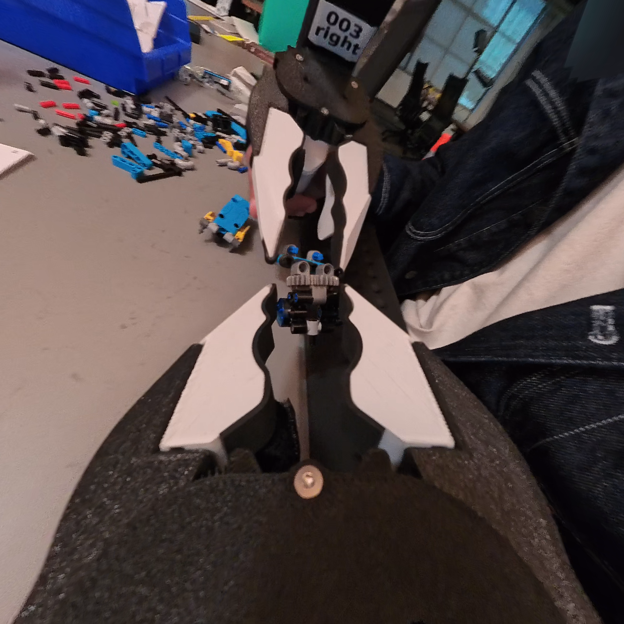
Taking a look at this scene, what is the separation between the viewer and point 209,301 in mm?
214

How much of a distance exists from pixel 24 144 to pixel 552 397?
474 millimetres

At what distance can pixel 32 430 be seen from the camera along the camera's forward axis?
12.8 centimetres

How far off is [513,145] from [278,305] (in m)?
0.262

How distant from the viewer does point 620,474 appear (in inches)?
5.40

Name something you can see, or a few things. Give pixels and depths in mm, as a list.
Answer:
- blue beam [299, 259]: 151 mm
- blue bin [94, 40]: 335 mm

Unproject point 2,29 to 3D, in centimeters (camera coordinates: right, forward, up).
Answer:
(-39.2, 33.2, 35.9)

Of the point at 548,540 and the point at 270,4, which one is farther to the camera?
the point at 270,4

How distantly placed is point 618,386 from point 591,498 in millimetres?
63

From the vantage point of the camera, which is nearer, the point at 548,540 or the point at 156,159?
the point at 548,540

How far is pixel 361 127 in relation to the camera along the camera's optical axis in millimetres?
196

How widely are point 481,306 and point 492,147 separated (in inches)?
5.98

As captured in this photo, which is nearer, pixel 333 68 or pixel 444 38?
pixel 333 68

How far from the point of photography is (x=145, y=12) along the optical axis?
0.402 m

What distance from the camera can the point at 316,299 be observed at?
0.136m

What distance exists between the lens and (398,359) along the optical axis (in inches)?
3.37

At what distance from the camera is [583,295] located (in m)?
0.199

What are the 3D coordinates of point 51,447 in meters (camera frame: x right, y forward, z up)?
(-0.127, 0.127, -0.066)
